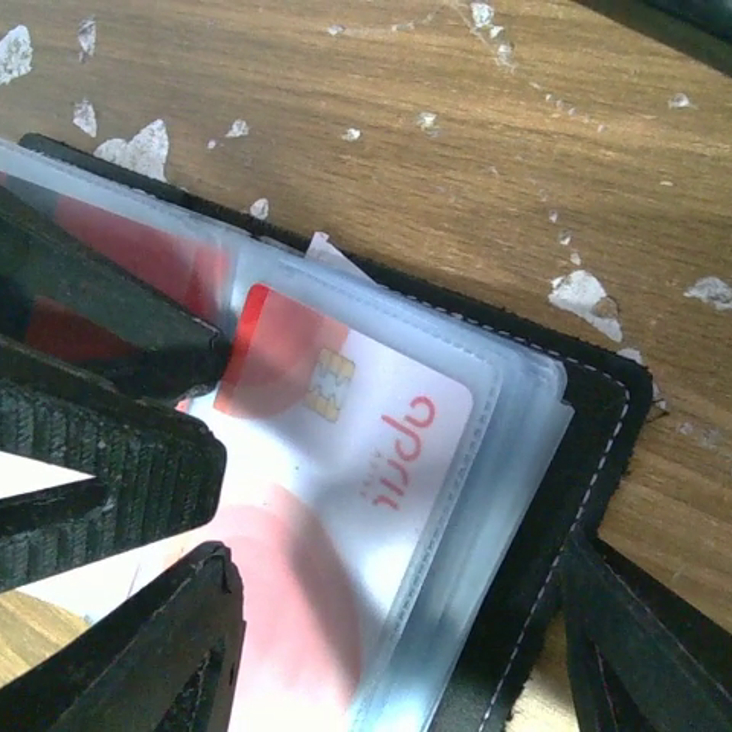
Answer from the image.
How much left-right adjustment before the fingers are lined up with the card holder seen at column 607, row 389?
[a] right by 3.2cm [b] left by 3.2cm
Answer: [a] right by 3.2cm
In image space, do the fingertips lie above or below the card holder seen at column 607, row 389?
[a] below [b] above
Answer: [a] below
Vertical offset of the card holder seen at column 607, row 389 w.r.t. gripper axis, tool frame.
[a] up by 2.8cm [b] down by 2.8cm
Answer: [a] up by 2.8cm
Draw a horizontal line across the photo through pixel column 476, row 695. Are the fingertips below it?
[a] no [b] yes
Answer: [a] no
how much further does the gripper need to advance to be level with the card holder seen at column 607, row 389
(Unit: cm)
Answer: 1.0cm.
